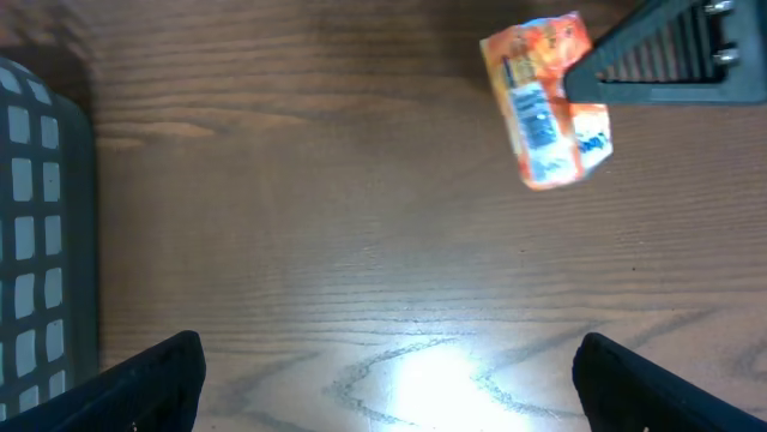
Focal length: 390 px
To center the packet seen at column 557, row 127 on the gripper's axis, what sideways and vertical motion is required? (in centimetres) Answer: Right 8 cm, up 3 cm
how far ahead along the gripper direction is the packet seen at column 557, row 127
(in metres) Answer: About 0.11 m
